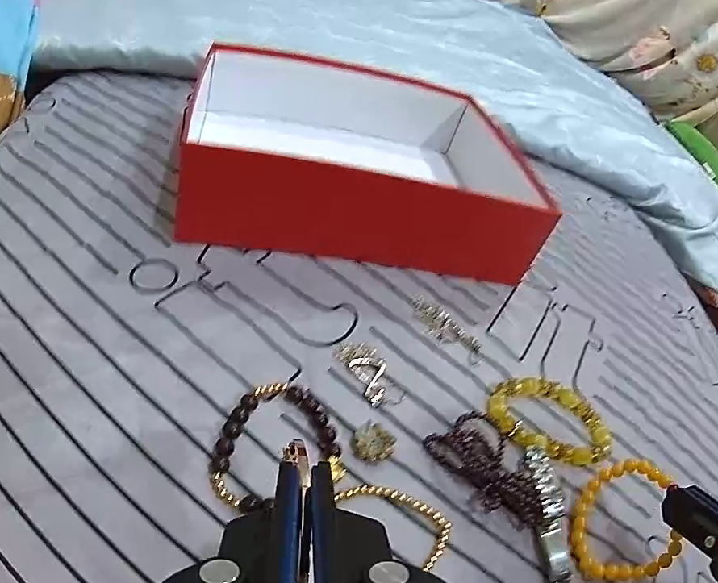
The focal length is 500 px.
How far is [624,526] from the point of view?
22.8 cm

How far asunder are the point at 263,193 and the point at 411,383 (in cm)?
12.6

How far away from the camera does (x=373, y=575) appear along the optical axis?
73mm

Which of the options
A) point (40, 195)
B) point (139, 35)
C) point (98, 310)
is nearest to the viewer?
point (98, 310)

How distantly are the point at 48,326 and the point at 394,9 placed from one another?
0.820m

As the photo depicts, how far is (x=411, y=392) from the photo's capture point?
249 mm

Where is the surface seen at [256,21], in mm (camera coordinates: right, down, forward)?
(-107, -314, 503)

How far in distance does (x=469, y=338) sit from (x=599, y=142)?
0.479 m

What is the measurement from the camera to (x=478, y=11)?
0.980 metres

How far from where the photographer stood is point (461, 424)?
23.6 centimetres

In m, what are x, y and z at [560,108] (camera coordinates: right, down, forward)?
(0.295, -0.270, 0.648)

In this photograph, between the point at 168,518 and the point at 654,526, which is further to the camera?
the point at 654,526

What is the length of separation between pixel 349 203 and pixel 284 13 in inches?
17.00

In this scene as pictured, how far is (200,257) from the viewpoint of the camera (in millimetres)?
268

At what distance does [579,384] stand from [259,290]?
207 millimetres

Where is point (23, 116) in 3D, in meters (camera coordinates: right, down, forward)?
(-0.270, -0.155, 0.325)

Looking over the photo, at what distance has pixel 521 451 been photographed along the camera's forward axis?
24.5 cm

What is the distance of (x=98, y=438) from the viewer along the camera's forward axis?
17.7 centimetres

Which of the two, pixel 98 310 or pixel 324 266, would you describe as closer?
pixel 98 310

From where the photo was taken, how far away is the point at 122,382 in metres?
0.198

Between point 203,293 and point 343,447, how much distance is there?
107 millimetres

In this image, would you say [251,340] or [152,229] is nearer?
[251,340]

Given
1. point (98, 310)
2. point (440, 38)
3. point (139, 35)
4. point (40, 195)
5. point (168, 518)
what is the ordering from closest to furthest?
point (168, 518), point (98, 310), point (40, 195), point (139, 35), point (440, 38)
